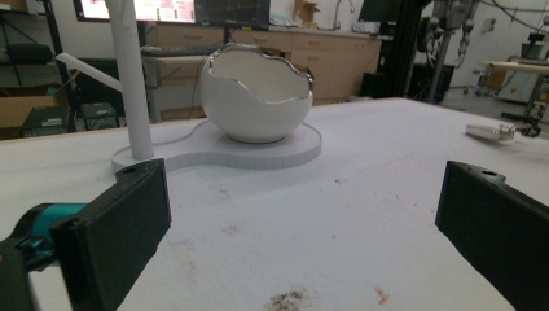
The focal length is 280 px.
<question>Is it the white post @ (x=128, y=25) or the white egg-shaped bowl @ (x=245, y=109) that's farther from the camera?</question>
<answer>The white egg-shaped bowl is deeper.</answer>
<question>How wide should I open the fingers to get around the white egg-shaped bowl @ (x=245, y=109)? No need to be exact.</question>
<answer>About 13 cm.</answer>
